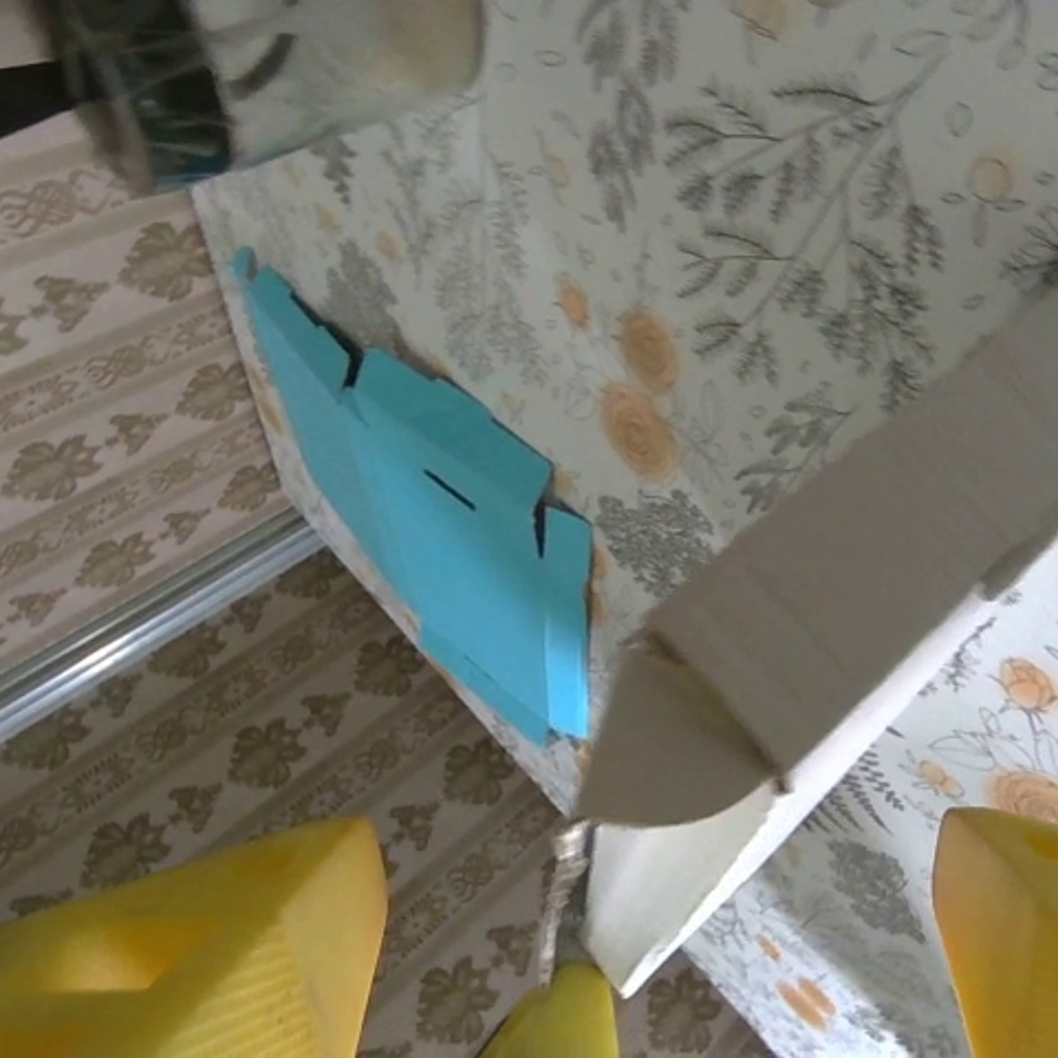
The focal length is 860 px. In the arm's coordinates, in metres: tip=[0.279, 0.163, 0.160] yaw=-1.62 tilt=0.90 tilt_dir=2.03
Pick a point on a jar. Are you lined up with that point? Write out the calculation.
Jar: at (195, 89)
Spot straight below the gripper: (825, 703)
Gap right in the picture ≈ -0.222 m
Gap up in the picture ≈ 0.009 m
Picture right, in the arm's axes = (cos(yaw), sin(yaw)) = (cos(-1.62), sin(-1.62)) = (-0.049, -0.999)
Picture up, in the arm's axes = (-sin(yaw), cos(yaw)) = (0.999, -0.049)
Move = gap right × picture right + gap up × picture up = -0.222 × (-0.049, -0.999) + 0.009 × (0.999, -0.049) = (0.020, 0.221) m
Target = tip + move = (0.279, 0.163) + (0.020, 0.221) = (0.299, 0.384) m
Distance to move = √(0.020² + 0.221²) = 0.222 m
Lined up (within 0.02 m)? 0.222 ≥ 0.02, so no
